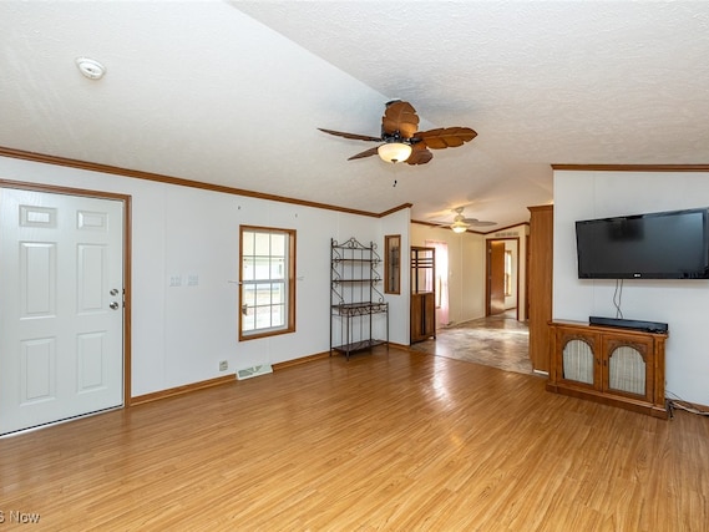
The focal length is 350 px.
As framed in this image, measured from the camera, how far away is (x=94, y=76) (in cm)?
221

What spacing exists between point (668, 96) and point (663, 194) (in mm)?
1816

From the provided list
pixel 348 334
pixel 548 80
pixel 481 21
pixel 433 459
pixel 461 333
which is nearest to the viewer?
pixel 481 21

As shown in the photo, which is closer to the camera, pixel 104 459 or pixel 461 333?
pixel 104 459

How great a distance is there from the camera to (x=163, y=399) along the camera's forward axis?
370 cm

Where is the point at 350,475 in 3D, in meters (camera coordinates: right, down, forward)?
(-0.02, 1.40, 2.34)

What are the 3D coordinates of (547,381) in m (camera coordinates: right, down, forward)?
(2.20, 1.32, 3.89)

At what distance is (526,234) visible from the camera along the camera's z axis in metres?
8.71

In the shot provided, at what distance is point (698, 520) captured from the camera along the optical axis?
1.84 m

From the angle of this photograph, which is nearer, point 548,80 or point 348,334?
point 548,80

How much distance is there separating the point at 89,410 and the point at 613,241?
5282 mm

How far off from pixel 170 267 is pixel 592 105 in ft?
13.3

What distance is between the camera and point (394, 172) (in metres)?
4.51

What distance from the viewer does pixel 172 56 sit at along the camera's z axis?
214cm

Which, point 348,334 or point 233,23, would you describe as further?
point 348,334

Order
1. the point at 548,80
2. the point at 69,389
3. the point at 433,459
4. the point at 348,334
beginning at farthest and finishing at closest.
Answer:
the point at 348,334 > the point at 69,389 > the point at 433,459 > the point at 548,80

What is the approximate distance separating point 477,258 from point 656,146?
6.29 meters

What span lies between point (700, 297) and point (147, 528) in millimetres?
4754

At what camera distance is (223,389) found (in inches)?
158

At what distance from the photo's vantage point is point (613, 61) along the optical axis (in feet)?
6.00

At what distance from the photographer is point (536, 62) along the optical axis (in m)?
1.95

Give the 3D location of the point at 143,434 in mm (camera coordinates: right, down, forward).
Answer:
(-1736, 1391, 2967)

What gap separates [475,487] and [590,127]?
9.12 feet
